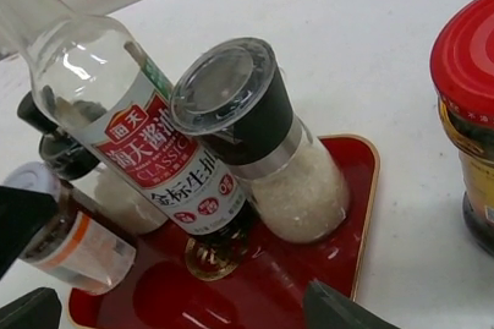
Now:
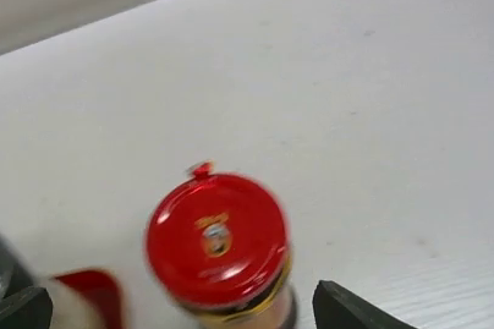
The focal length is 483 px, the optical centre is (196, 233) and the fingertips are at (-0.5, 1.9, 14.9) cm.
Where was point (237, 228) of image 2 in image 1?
out of view
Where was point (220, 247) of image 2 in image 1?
out of view
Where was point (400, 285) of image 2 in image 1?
out of view
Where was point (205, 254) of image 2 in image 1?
out of view
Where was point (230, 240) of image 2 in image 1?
out of view
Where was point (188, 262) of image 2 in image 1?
[491, 66]
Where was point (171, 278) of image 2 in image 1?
[460, 84]
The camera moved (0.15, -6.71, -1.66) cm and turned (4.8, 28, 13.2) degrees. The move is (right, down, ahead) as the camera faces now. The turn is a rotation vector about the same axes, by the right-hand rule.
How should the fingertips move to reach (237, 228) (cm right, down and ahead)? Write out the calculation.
Same point in image 1: out of view, so can't triangulate
Depth by eye ≈ 21.6 cm
Right of the camera = (x - centre x) · depth / focal length = (237 - 196) · 21.6 / 483 = 1.8 cm
Down from the camera = (y - centre y) · depth / focal length = (228 - 233) · 21.6 / 483 = -0.2 cm
Offset = (right, down, depth) - fingertips = (1.8, -0.2, 21.6) - (-0.5, 1.9, 14.9) = (2.3, -2.1, 6.7) cm
Is that point where the fingertips would close? no
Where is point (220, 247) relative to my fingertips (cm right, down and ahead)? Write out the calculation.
Same point in image 1: out of view, so can't triangulate
Depth by eye ≈ 21.4 cm
Right of the camera = (x - centre x) · depth / focal length = (220 - 196) · 21.4 / 483 = 1.1 cm
Down from the camera = (y - centre y) · depth / focal length = (247 - 233) · 21.4 / 483 = 0.6 cm
Offset = (right, down, depth) - fingertips = (1.1, 0.6, 21.4) - (-0.5, 1.9, 14.9) = (1.6, -1.3, 6.5) cm
Is that point where the fingertips would close? no
